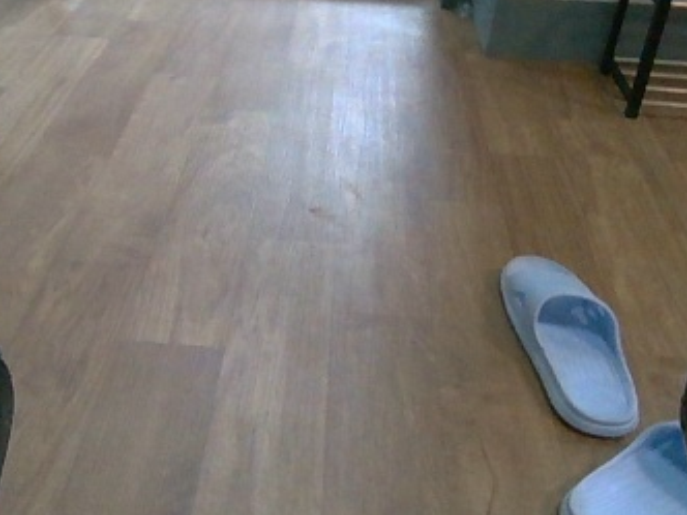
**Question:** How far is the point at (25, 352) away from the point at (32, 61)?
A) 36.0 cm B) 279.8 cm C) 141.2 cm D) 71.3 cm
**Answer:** D)

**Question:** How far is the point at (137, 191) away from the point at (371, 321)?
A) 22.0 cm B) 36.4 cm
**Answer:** B)

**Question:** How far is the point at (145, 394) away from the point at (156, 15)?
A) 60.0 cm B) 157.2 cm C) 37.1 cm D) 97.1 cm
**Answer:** D)

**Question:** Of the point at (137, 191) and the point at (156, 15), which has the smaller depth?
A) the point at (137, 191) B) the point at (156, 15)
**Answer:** A)

